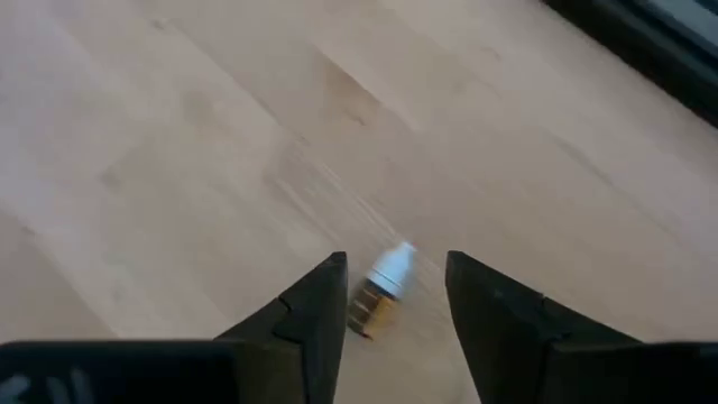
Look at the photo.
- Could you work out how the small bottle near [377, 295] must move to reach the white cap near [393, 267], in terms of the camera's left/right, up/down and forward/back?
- Right: 8 millimeters, up: 12 millimeters, forward: 8 millimeters.
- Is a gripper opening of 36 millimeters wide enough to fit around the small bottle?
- Yes.
